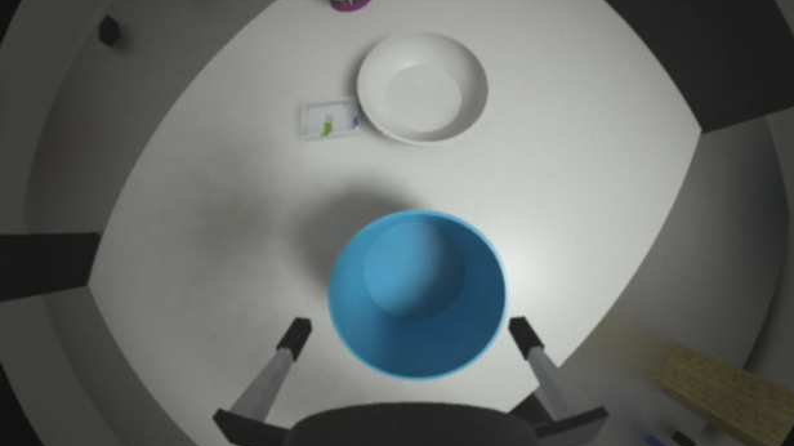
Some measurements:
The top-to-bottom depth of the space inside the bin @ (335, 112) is 0.01 metres.
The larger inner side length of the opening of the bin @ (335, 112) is 0.06 metres.
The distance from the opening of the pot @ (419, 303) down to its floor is 0.11 metres.
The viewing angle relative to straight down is 2°.
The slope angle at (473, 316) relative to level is 86°.
